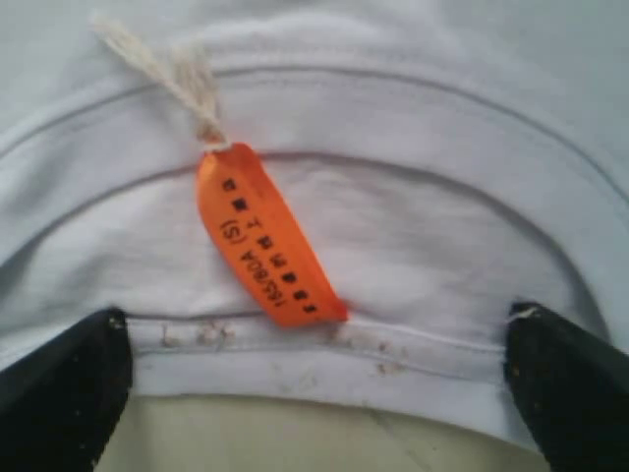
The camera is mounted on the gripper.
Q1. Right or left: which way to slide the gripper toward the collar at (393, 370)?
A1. Right

